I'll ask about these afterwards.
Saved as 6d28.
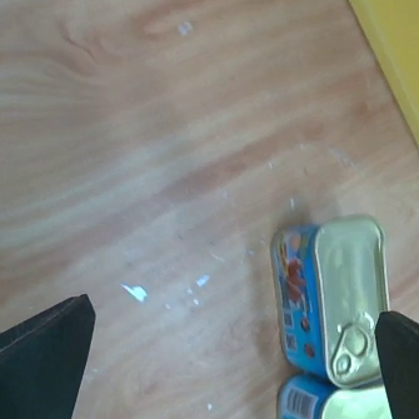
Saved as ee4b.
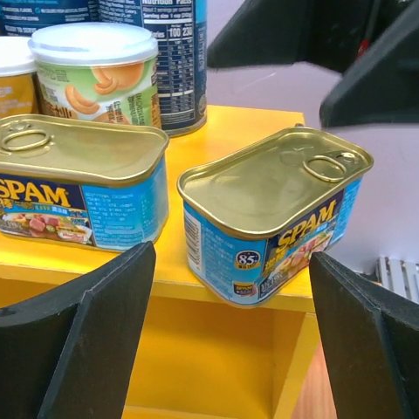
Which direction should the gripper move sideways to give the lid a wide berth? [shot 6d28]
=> Left.
